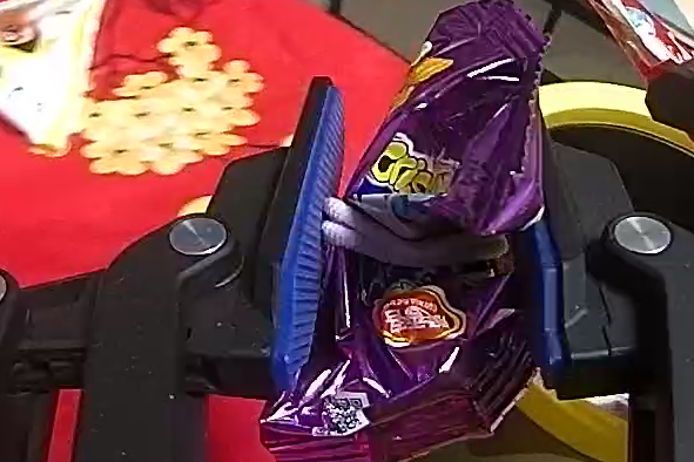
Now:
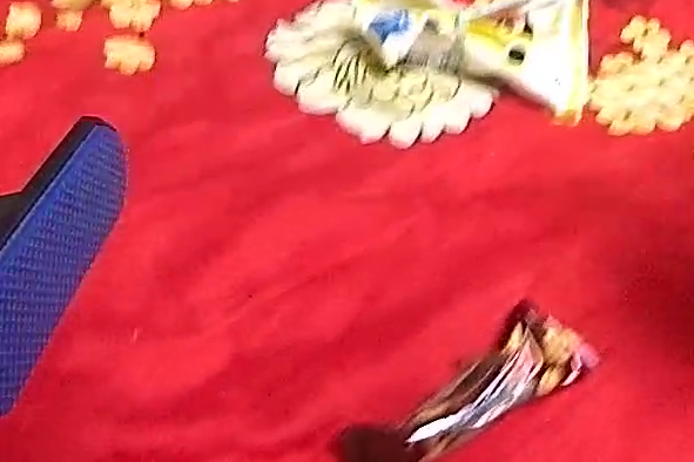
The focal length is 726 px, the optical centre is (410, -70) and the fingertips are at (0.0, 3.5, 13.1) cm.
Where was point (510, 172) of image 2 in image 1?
out of view
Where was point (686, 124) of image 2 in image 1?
[191, 167]
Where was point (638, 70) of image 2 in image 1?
[164, 93]
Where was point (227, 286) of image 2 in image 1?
out of view
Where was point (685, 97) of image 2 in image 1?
[206, 131]
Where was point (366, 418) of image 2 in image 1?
out of view
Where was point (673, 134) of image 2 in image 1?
[168, 178]
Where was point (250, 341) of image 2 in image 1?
out of view
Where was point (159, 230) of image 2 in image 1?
out of view
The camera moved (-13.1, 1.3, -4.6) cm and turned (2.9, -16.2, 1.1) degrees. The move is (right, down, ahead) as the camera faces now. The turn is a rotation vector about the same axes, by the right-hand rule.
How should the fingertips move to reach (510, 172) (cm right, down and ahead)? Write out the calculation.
Match in image 1: out of view, so can't triangulate
Estimated depth ≈ 27.3 cm
Right of the camera ≈ 3.9 cm
Down from the camera ≈ 9.6 cm
From the fingertips = (right, down, depth) − fingertips = (3.9, 9.6, 27.3) − (0.0, 3.5, 13.1) = (3.9, 6.1, 14.2) cm
Is that point where the fingertips would close? no
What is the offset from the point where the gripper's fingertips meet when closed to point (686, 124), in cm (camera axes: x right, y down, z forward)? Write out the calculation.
Match in image 1: (191, 167)
Lens distortion: too large to triangulate
Estimated depth ≈ 29.9 cm
Right of the camera ≈ 12.3 cm
Down from the camera ≈ 8.7 cm
From the fingertips = (right, down, depth) − fingertips = (12.3, 8.7, 29.9) − (0.0, 3.5, 13.1) = (12.3, 5.2, 16.8) cm
Is that point where the fingertips would close? no
